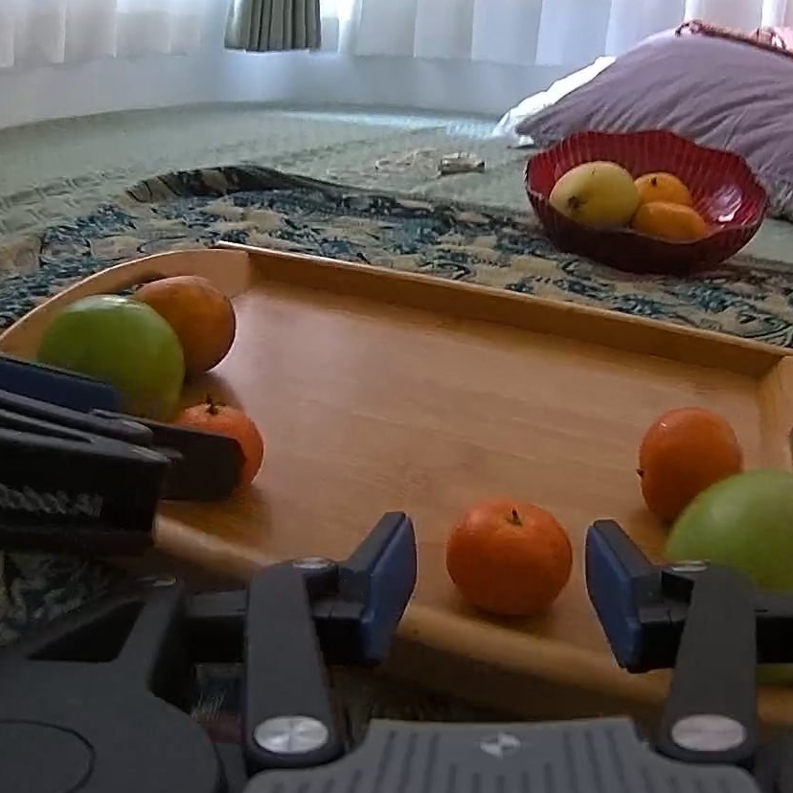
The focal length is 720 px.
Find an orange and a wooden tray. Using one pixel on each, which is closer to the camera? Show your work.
Orange: at (690, 449), depth ~ 22.8 cm
Wooden tray: at (423, 397), depth ~ 30.9 cm
Compare the depths: 22.8 < 30.9
Closer: orange
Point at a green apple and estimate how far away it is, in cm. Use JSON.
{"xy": [115, 341], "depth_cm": 22.2}
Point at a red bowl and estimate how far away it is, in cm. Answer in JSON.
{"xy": [727, 194], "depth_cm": 61.8}
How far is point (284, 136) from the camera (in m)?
1.136
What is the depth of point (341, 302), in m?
0.401
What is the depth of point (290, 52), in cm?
178.5
